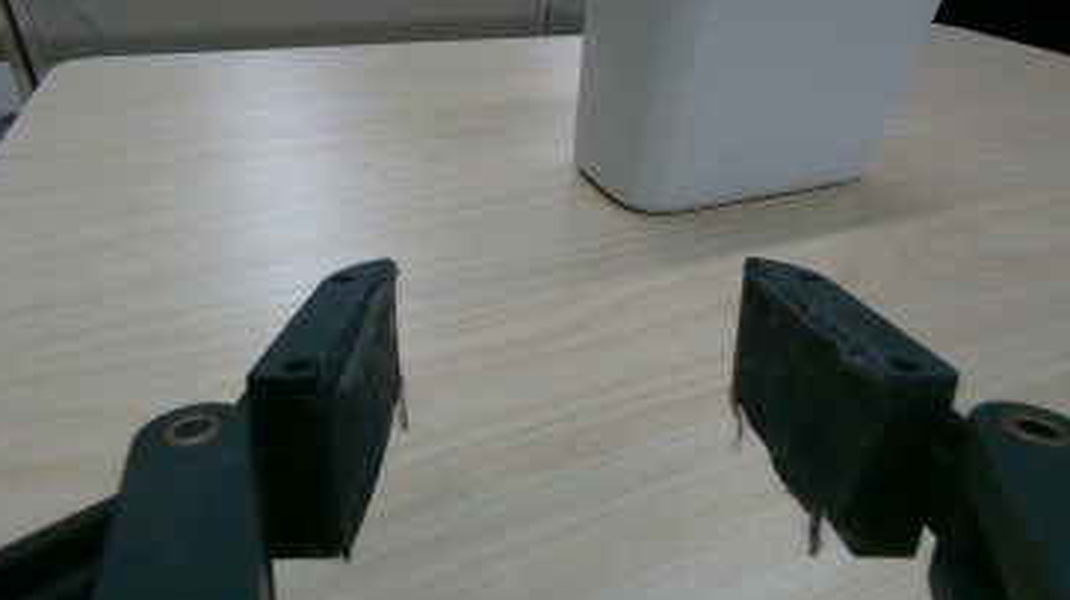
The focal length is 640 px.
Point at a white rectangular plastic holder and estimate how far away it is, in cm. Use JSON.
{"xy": [764, 4], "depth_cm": 22.9}
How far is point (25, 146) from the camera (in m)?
0.29
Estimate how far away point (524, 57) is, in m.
0.47
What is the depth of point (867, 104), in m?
0.28
